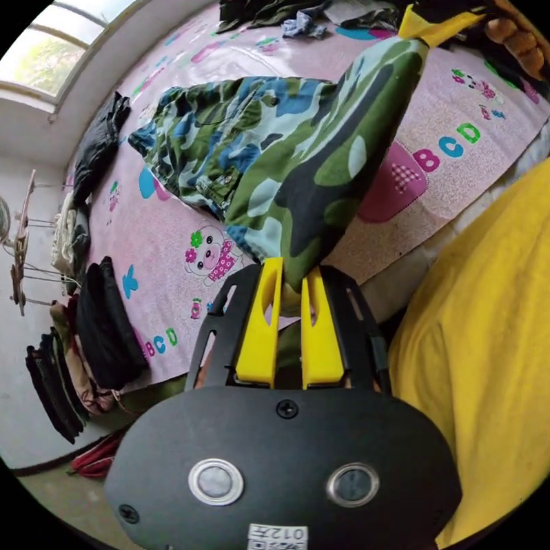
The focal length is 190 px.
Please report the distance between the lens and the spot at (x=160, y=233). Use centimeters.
approx. 46.3 centimeters
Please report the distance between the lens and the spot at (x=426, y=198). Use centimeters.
approx. 23.6 centimeters
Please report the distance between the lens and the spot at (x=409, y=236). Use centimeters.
approx. 25.7 centimeters
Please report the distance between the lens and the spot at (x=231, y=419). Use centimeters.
approx. 4.7 centimeters
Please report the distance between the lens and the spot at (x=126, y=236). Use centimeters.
approx. 53.6 centimeters
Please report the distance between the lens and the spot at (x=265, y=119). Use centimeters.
approx. 30.5 centimeters
